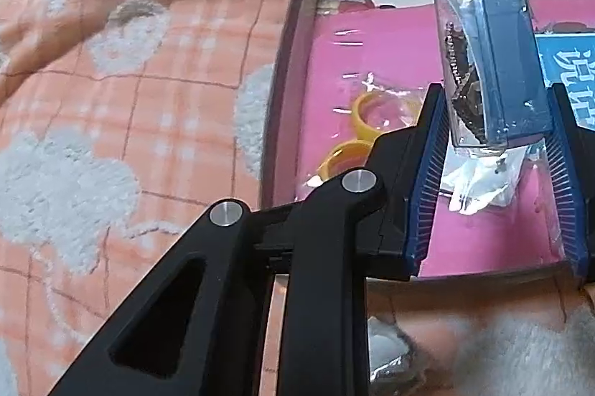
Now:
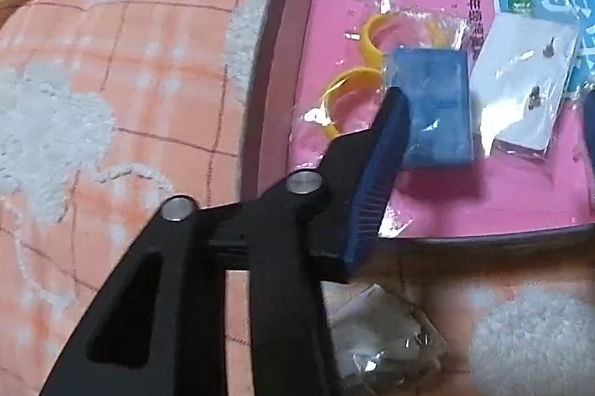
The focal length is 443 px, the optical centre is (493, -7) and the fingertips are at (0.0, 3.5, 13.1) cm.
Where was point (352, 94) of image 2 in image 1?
[347, 162]
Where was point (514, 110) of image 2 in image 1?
[482, 171]
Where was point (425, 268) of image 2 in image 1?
[412, 303]
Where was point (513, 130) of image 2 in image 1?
[482, 188]
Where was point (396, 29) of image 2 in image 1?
[381, 106]
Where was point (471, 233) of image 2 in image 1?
[450, 274]
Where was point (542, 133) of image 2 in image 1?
[507, 192]
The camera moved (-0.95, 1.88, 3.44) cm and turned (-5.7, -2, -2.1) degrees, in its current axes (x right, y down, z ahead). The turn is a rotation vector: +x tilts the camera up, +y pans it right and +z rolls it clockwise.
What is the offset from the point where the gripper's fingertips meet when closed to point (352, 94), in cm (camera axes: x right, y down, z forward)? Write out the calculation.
Match in image 1: (347, 162)
Lens distortion: too large to triangulate
Estimated depth ≈ 16.8 cm
Right of the camera ≈ -5.6 cm
Down from the camera ≈ 4.1 cm
From the fingertips = (right, down, depth) - fingertips = (-5.6, 4.1, 16.8) - (0.0, 3.5, 13.1) = (-5.6, 0.6, 3.7) cm
Between the fingers? no
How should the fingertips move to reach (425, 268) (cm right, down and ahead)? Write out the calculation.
Match in image 1: (412, 303)
Lens distortion: too large to triangulate
Estimated depth ≈ 13.8 cm
Right of the camera ≈ -2.5 cm
Down from the camera ≈ 10.1 cm
From the fingertips = (right, down, depth) - fingertips = (-2.5, 10.1, 13.8) - (0.0, 3.5, 13.1) = (-2.5, 6.6, 0.7) cm
Between the fingers? no
